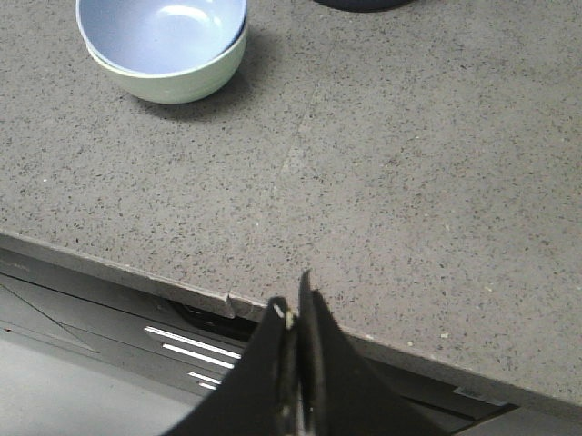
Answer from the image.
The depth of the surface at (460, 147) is 0.364 metres.
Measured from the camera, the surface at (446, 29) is 0.446 metres away.
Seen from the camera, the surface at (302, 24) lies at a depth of 0.457 metres.
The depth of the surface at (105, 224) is 0.334 metres.
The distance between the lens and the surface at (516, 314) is 0.289 metres.
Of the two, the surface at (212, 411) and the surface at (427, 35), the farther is the surface at (427, 35).
